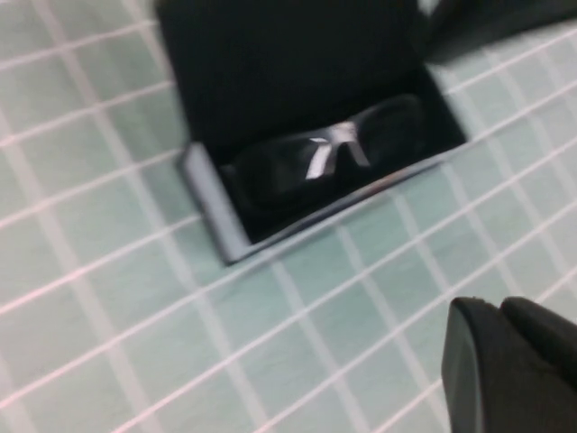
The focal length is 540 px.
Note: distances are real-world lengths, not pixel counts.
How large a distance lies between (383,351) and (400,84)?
0.512 ft

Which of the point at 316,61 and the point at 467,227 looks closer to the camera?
the point at 316,61

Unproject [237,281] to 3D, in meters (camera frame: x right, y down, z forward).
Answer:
(-0.026, 0.032, 0.300)

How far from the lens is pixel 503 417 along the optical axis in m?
0.064

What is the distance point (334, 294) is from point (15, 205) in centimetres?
17.6

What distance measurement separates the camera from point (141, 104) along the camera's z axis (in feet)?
1.024

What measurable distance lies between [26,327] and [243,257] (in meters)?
0.111

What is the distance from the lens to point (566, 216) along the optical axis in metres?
0.388

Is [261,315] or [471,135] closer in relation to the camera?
[261,315]

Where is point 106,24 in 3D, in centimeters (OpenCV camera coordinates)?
(-10.4, -11.6, 32.0)

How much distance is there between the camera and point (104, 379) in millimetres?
265

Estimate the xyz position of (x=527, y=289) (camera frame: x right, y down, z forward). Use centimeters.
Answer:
(16.0, 4.3, 36.0)

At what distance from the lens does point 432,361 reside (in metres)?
0.324

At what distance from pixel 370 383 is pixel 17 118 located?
239mm

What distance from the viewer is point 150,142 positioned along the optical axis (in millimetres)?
307

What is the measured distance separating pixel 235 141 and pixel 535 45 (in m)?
0.279

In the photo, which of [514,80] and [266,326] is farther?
[514,80]

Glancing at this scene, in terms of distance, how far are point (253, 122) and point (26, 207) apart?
4.82 inches

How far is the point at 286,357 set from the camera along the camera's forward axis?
0.972 feet

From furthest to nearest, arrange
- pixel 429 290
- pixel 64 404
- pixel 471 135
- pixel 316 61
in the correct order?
pixel 471 135 > pixel 429 290 > pixel 316 61 > pixel 64 404

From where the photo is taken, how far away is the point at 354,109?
30.7 centimetres

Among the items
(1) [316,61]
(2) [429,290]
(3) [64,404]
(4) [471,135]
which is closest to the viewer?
(3) [64,404]

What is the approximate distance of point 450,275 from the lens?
34.4 centimetres
